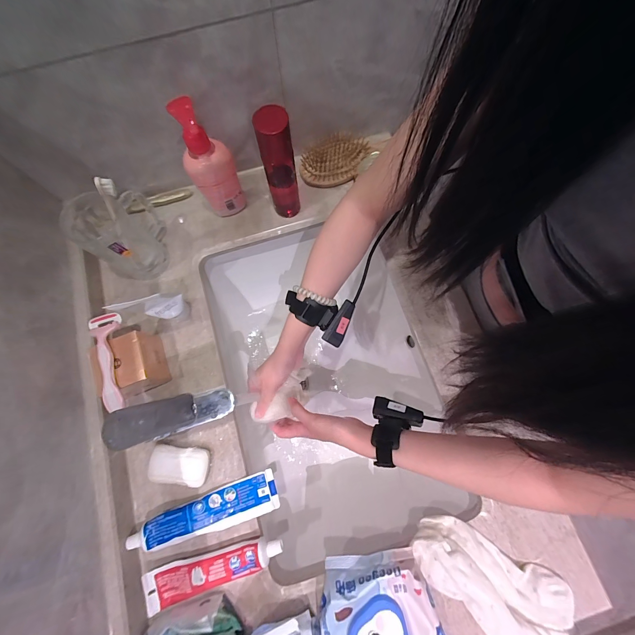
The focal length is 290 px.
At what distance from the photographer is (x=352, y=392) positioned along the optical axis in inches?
23.24

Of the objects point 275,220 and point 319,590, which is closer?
point 319,590

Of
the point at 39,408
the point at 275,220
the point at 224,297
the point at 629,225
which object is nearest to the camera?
the point at 629,225

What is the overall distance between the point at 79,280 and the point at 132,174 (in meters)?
0.20

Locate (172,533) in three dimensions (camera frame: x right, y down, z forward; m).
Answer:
(-0.191, 0.285, 0.376)

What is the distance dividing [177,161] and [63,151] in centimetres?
15.0

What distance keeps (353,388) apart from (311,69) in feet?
1.77

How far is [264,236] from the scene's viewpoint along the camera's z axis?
512 mm

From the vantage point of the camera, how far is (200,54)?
1.145 ft

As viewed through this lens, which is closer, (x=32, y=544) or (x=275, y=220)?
(x=32, y=544)

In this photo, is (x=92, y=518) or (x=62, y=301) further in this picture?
(x=62, y=301)

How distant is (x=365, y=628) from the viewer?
329 mm

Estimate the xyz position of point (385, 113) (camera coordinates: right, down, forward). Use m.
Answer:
(0.122, -0.367, 0.513)

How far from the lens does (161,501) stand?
404 mm

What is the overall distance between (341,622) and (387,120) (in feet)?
2.48

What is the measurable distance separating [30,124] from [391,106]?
534 millimetres

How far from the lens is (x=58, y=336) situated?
0.39 m

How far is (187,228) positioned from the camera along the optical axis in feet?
1.66

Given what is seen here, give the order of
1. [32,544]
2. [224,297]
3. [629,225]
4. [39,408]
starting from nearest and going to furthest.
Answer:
[629,225] → [32,544] → [39,408] → [224,297]

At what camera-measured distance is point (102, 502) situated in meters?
0.37

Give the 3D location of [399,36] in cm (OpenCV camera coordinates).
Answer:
(11.5, -39.2, 39.8)

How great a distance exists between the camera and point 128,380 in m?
0.38

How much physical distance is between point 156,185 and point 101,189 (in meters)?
0.22
